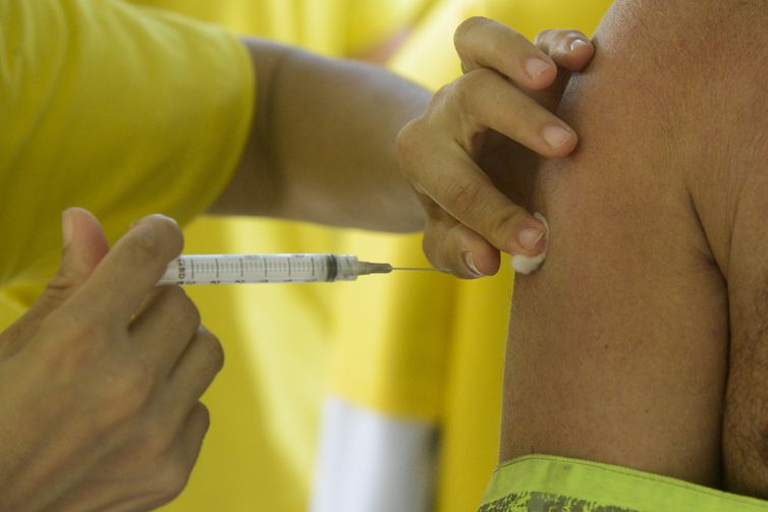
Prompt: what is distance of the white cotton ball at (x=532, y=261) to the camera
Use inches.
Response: 15.6 in.

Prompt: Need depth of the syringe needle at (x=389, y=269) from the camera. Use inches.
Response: 17.6 in.

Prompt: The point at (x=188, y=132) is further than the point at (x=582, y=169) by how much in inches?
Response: 6.2 in.

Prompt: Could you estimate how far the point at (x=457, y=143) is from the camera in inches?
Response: 16.7 in.

